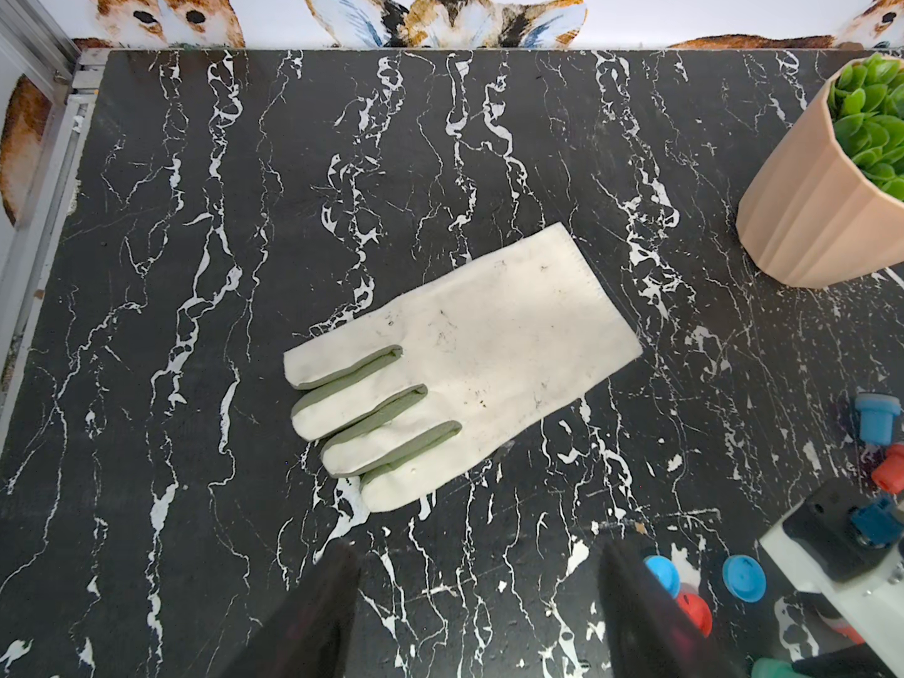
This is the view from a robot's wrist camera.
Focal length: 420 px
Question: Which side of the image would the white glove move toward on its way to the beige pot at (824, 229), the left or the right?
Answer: right

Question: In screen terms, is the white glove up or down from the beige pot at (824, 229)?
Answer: down

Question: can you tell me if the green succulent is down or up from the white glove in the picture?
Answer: up

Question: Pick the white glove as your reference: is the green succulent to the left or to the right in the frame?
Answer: right

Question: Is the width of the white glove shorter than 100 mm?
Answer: no

